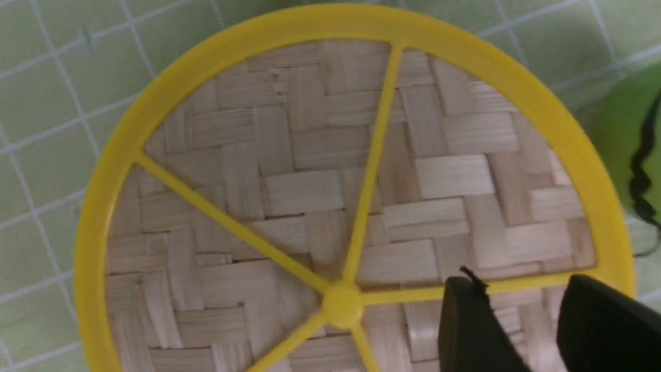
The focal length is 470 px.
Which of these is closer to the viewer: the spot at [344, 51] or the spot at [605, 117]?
The spot at [344, 51], by the look of it.

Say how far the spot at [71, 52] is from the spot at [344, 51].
Somewhere around 17.6 cm.

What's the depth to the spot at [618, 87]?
The depth is 23.7 cm.

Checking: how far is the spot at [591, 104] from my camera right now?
Approximately 25.1 cm.

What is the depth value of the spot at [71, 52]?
27.2 cm or so.

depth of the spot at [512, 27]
It's about 25.4 cm away.

